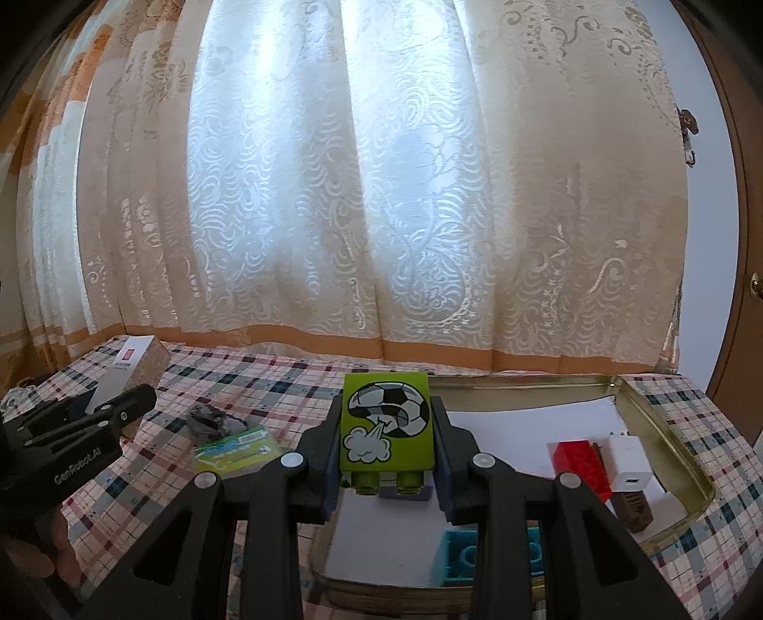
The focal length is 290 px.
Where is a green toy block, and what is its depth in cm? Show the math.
Pixel: (386, 425)
Opposite edges: (339, 436), (433, 432)
Size in the image = sqrt((433 - 339)^2 + (436 - 432)^2) = 94 px
Physical size ≈ 3.1 cm
Depth = focal length * physical size / size in the image = 290 * 3.1 / 94 = 9.6 cm
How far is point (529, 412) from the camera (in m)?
0.269
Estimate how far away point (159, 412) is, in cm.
26.3
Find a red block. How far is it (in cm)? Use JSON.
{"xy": [580, 465], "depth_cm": 17.3}
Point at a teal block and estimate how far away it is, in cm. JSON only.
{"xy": [460, 558], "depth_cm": 10.6}
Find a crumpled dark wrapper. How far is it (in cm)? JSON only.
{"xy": [210, 422], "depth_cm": 21.8}
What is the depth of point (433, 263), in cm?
32.8
